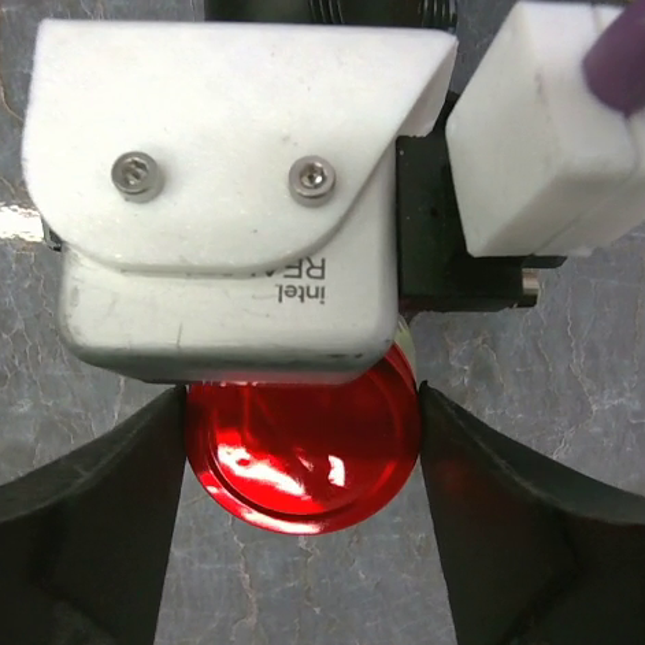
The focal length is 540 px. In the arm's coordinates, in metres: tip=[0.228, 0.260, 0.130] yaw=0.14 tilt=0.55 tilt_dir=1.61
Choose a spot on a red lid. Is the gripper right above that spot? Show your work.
Red lid: pixel (301, 459)
Going straight down, the gripper lands at: (302, 404)
Gap right in the image ≈ -0.001 m
Gap up in the image ≈ -0.010 m
Image right, in the arm's axes = (cos(yaw), sin(yaw)) = (cos(0.14), sin(0.14)) = (0.990, 0.140)
Image up, in the arm's axes = (-sin(yaw), cos(yaw)) = (-0.140, 0.990)
Move = gap right · image right + gap up · image up = -0.001 · (0.990, 0.140) + (-0.010) · (-0.140, 0.990) = (0.000, -0.010) m
New position = tip + move = (0.228, 0.260) + (0.000, -0.010) = (0.228, 0.250) m
Distance to move = √(0.000² + (-0.010)²) = 0.010 m
Lined up (within 0.02 m)? 0.010 < 0.02, so yes
